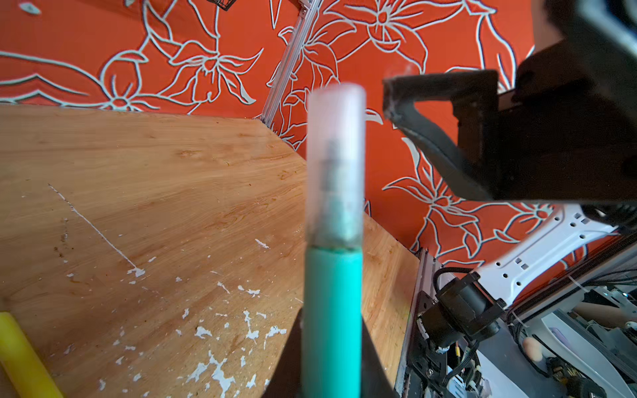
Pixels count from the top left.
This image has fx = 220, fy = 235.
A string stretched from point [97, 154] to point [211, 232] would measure 22cm.
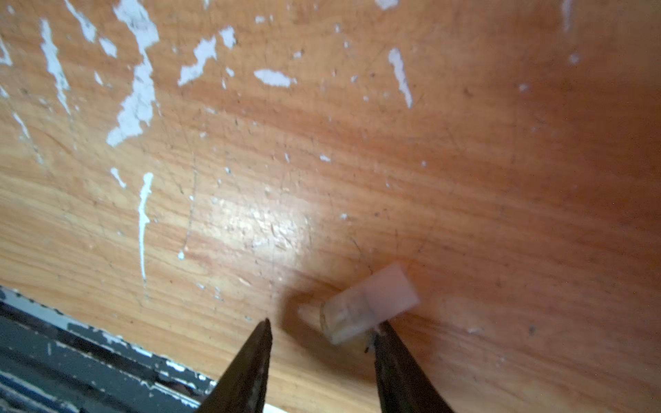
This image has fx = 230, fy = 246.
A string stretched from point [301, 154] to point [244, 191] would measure 3cm.
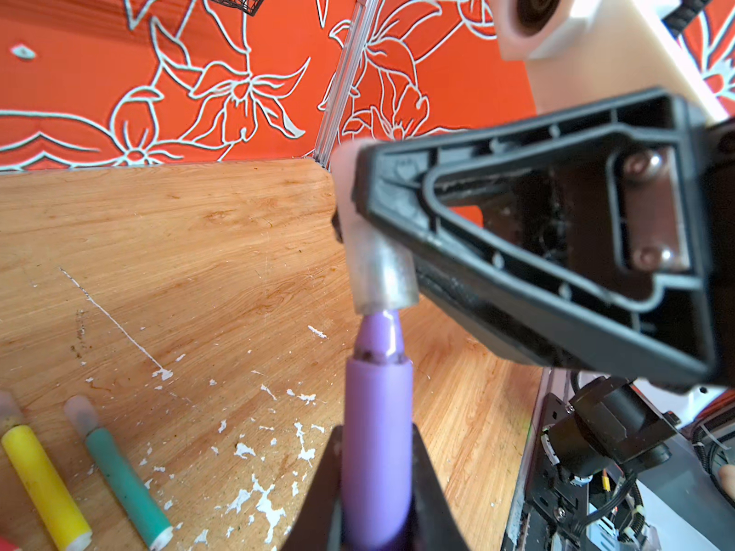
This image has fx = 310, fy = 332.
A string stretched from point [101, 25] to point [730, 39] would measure 90cm.
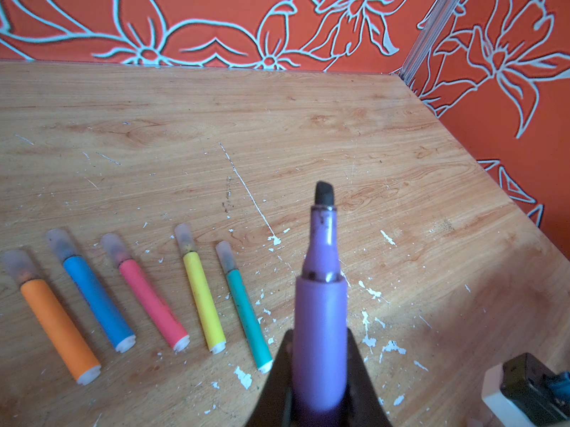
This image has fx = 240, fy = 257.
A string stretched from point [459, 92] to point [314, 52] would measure 41cm.
